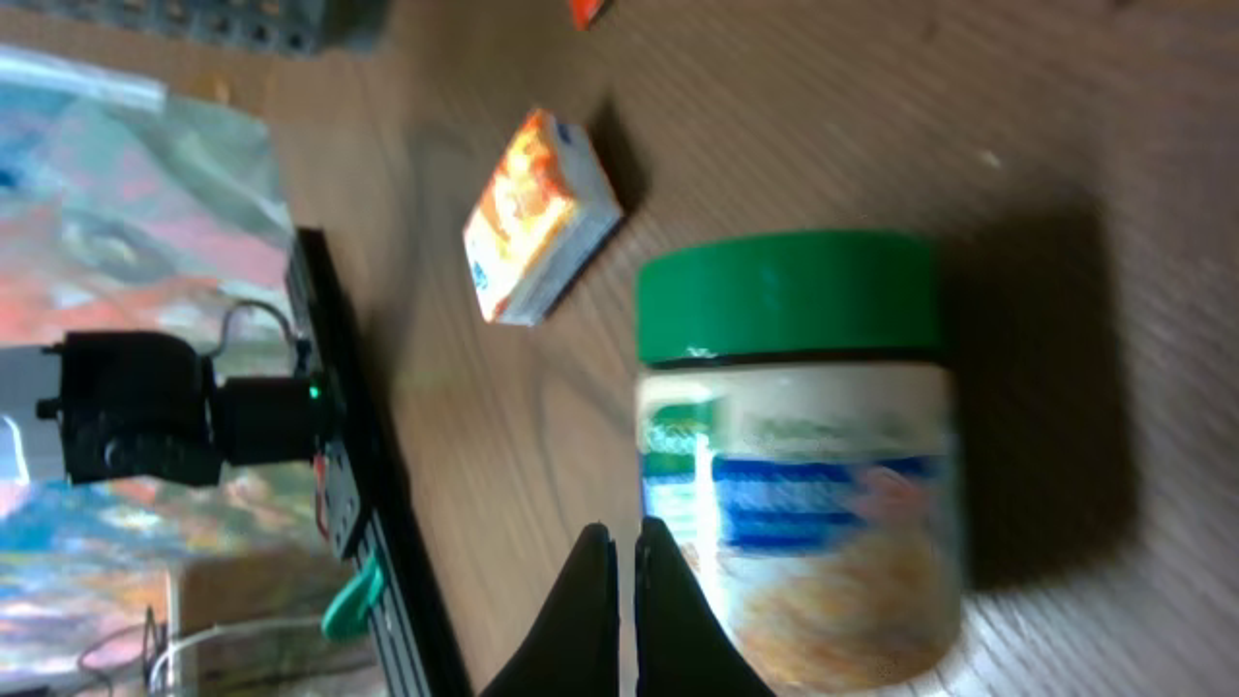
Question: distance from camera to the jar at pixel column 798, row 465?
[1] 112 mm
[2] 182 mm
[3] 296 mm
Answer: 1

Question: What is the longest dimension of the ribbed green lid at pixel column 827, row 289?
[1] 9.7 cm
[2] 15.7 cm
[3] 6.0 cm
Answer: 3

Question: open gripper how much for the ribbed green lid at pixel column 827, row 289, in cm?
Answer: 2.2 cm

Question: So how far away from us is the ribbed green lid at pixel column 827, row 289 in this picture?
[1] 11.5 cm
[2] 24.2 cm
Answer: 1

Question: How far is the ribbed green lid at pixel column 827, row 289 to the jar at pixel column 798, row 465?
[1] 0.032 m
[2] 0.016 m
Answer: 1

